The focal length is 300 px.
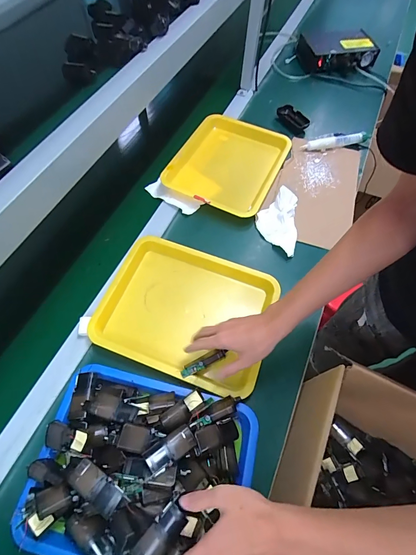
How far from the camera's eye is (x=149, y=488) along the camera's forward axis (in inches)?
16.88

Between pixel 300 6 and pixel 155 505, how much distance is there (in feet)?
5.668

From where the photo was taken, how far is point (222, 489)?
0.372 m

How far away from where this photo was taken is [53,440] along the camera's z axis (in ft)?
1.556

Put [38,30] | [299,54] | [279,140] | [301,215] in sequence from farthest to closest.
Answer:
[299,54] → [279,140] → [301,215] → [38,30]

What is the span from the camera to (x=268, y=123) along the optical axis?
3.123 feet

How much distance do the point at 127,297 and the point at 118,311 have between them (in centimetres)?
3.4

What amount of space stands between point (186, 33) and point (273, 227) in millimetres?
436

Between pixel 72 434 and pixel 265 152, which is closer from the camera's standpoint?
pixel 72 434

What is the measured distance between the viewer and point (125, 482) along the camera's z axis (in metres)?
0.429

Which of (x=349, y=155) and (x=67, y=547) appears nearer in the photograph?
(x=67, y=547)

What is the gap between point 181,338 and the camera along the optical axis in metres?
0.616

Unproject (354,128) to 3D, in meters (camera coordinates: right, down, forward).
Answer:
(0.423, -0.430, 0.894)

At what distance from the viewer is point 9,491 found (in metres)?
0.484

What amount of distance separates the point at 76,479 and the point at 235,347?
0.287 meters

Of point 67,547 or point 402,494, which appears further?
point 402,494

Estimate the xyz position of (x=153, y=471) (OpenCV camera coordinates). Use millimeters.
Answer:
(-77, 272, 430)

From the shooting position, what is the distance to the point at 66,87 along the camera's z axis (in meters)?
0.682

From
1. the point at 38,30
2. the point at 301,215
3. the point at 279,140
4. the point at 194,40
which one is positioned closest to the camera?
the point at 38,30

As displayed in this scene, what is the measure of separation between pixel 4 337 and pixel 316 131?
111.7cm

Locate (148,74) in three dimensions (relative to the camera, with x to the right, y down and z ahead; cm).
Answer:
(-10.5, -35.6, 52.5)

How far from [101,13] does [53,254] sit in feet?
2.062

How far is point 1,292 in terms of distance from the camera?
33.25 inches
